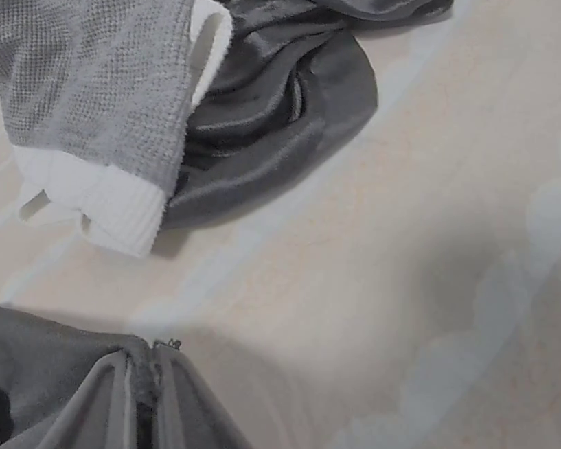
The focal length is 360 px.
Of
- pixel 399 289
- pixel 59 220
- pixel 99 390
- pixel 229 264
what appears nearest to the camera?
pixel 99 390

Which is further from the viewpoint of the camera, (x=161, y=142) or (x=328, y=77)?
(x=328, y=77)

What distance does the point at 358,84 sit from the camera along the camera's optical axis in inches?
5.81

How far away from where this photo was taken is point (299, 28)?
15.4cm

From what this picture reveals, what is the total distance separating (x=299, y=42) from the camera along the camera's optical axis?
0.152m

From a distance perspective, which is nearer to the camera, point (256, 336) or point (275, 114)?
point (256, 336)

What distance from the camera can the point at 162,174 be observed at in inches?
4.79

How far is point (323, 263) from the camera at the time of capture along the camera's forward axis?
0.406ft

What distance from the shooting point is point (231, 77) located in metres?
0.147

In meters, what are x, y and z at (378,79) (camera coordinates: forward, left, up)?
(0.159, -0.047, 0.062)

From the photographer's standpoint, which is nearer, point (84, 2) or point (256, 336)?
point (256, 336)

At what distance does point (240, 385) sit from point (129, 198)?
0.074m

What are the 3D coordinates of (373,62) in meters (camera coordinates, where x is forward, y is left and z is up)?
(0.165, -0.047, 0.073)

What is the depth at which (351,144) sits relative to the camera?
146mm

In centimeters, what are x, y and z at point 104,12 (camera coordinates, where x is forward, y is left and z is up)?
(13.8, 7.9, 10.3)

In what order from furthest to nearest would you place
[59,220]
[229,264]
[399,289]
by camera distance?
1. [59,220]
2. [229,264]
3. [399,289]

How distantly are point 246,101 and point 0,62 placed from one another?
15.9 cm

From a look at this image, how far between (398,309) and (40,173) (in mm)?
181

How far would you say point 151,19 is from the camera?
0.425 ft

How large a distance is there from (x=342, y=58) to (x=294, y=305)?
106 mm

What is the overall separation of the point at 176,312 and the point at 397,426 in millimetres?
81

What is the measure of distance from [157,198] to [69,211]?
92 mm

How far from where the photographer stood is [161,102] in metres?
0.125
